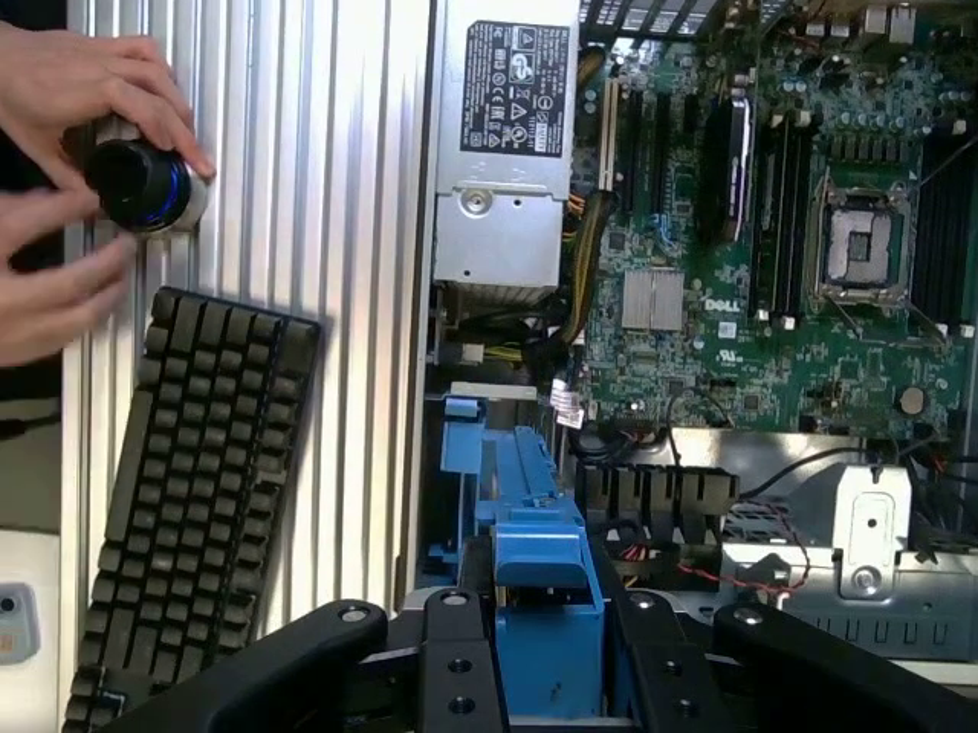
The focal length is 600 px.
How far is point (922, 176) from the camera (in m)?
0.449
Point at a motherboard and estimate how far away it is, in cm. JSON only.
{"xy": [789, 245], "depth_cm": 44.2}
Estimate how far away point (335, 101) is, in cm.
46.3
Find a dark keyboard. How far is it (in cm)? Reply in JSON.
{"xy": [225, 367], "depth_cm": 43.6}
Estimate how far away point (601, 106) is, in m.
0.435
